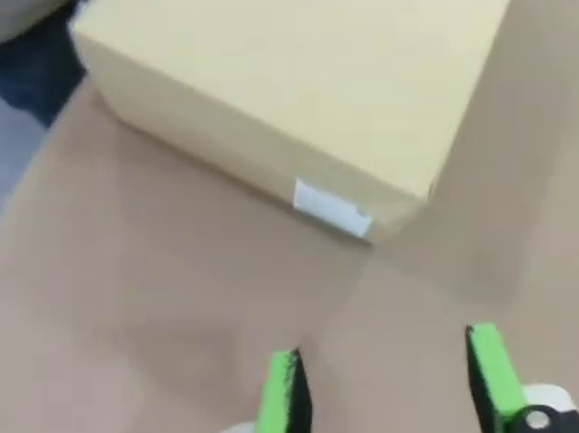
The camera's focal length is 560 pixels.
Q: Which of the point at (277, 103) and the point at (138, 310) is at the front, depth-wise?
A: point at (277, 103)
Q: Guess how far the point at (133, 332) is from the lens. (in inches) Number only.
A: 14.3
Q: Checking: how far is the point at (277, 103) from the point at (532, 193)? (in inches) Number only.
A: 9.6
Q: Please report the distance between the lens and the point at (186, 298). (in inches) Number only.
A: 14.7
Q: How far is the point at (532, 193) from where the picture was taken? (in inches) Number only.
A: 16.5
